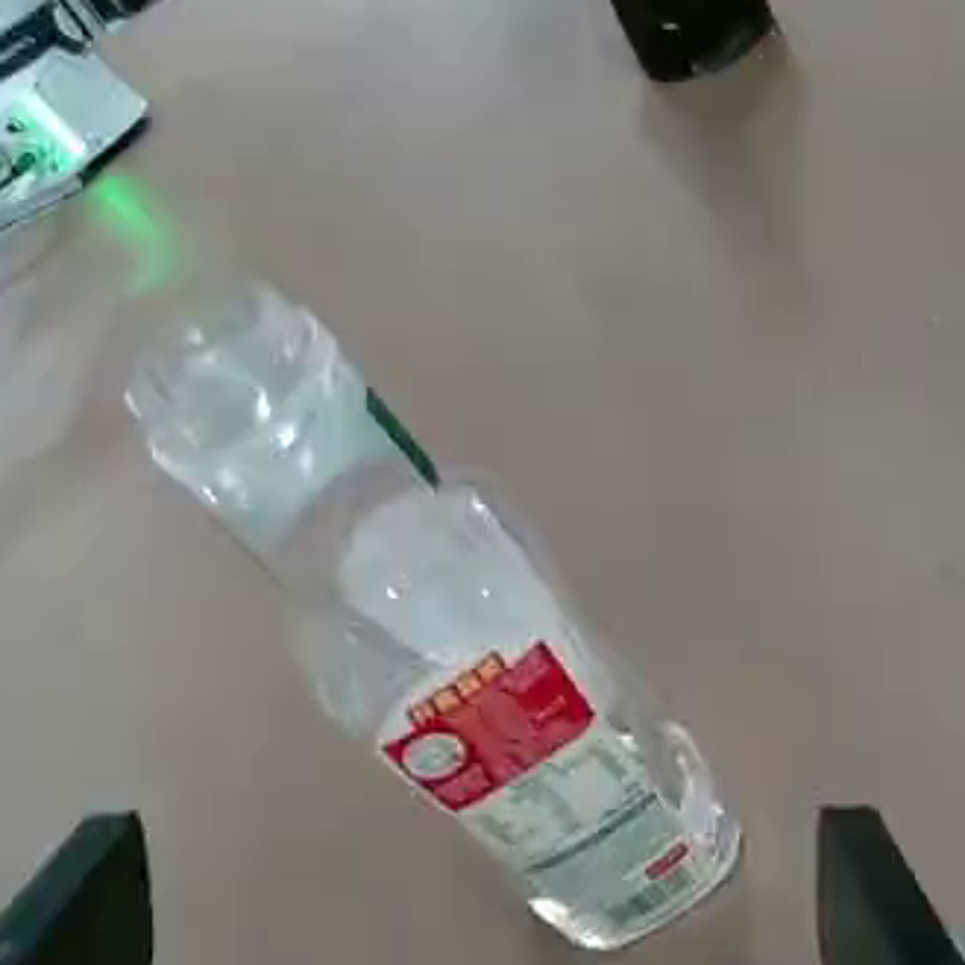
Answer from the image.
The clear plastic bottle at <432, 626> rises 19.5 cm from the work surface.
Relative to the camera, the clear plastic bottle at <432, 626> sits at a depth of 23.8 cm.
